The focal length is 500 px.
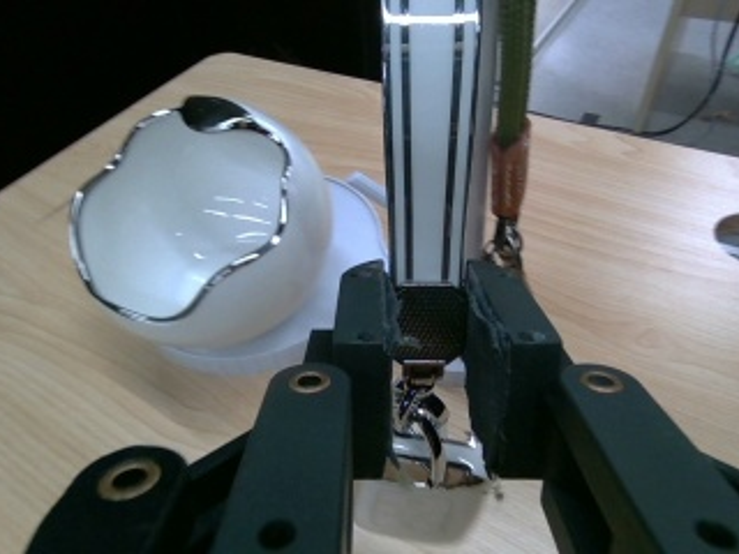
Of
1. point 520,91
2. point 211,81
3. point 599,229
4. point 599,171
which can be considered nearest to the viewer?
point 520,91

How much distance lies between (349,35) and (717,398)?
143.0 centimetres

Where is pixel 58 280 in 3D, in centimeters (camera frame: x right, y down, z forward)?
(-21.7, 0.2, 35.4)

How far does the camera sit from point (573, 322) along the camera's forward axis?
279mm

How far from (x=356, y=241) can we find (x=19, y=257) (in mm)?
256

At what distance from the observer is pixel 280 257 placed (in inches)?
8.94

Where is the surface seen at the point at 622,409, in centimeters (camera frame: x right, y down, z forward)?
(3.3, 1.7, 6.4)

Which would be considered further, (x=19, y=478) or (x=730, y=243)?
(x=730, y=243)

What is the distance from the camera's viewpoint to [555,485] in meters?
0.074

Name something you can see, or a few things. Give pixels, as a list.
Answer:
- metal clasp [421, 421]

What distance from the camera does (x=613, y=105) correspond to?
4.840 ft

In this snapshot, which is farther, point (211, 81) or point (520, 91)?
point (211, 81)

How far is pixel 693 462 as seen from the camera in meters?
0.055

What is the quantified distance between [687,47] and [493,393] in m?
2.015

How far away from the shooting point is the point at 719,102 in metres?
1.427

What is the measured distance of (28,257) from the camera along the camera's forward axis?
374mm

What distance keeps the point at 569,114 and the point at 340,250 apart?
1.387 meters

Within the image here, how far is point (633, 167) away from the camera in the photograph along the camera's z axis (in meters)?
0.358
